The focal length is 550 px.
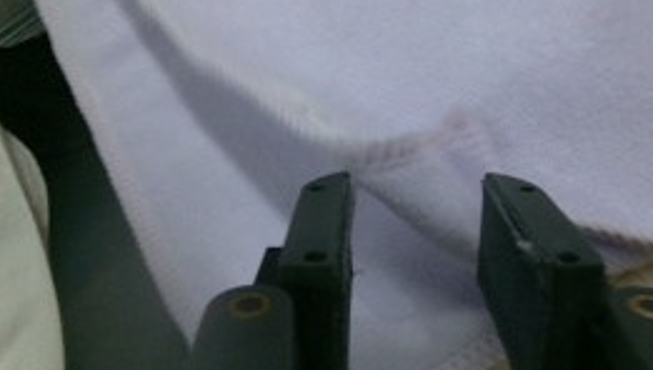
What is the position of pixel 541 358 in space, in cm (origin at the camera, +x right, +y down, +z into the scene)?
(2.8, 2.3, 6.9)

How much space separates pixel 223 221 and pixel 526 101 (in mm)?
85

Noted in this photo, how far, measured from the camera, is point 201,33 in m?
0.183

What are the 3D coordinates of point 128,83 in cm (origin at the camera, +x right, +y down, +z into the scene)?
(-6.5, -3.4, 18.6)

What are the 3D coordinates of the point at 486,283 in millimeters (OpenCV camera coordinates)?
(28, 17, 93)

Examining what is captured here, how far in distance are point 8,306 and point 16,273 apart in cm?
1.4

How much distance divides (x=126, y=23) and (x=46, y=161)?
0.106 m

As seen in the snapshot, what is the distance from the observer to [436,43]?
159mm

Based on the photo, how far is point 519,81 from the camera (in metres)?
0.138

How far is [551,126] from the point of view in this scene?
0.423 ft

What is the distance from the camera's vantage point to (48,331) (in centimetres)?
20.7

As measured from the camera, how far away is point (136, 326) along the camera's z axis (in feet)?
0.690

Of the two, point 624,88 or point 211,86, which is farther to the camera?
point 211,86

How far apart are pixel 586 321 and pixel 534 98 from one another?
3.13 inches

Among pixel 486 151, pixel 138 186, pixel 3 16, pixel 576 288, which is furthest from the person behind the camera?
pixel 3 16

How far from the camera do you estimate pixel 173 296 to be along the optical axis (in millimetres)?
142

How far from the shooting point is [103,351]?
20.8cm

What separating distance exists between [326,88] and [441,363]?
8.9 centimetres

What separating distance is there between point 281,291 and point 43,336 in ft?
0.557

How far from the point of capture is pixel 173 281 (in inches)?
5.69

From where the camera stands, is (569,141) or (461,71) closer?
(569,141)

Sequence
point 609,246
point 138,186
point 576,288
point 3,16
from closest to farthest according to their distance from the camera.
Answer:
point 576,288 → point 609,246 → point 138,186 → point 3,16

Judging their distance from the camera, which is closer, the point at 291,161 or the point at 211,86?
the point at 291,161
